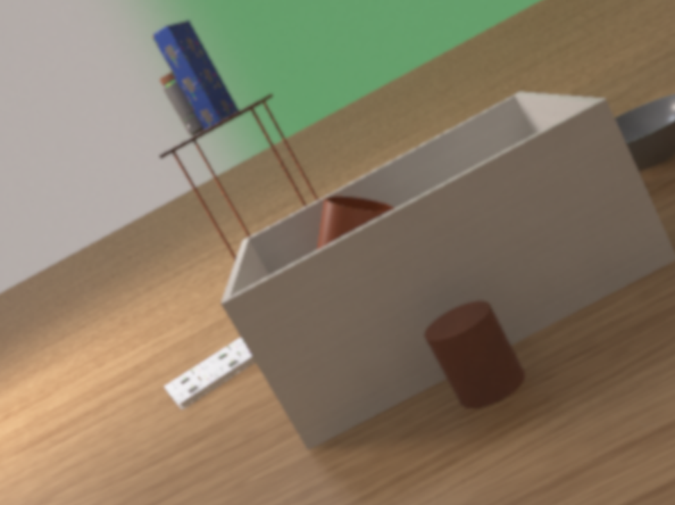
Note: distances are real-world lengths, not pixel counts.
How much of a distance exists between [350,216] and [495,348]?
29.6cm

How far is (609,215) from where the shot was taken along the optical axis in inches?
30.18

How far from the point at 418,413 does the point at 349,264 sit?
15.1 centimetres

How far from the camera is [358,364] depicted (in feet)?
2.58

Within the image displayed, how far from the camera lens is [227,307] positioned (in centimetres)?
76.9

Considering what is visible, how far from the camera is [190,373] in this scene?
1.24 m

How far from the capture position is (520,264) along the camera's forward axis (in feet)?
2.54

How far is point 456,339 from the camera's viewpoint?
2.250 ft

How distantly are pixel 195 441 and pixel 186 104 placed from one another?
29.24 inches

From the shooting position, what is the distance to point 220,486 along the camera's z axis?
83.0 centimetres

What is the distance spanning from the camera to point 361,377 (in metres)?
0.79

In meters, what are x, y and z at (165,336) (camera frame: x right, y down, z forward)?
(-0.342, 0.167, 1.630)

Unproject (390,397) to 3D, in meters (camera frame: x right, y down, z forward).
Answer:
(0.051, 0.140, 0.795)

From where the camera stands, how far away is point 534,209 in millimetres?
762

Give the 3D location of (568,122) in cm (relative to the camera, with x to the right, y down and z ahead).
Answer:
(21.1, -11.9, 74.7)

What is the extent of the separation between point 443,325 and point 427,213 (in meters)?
0.11
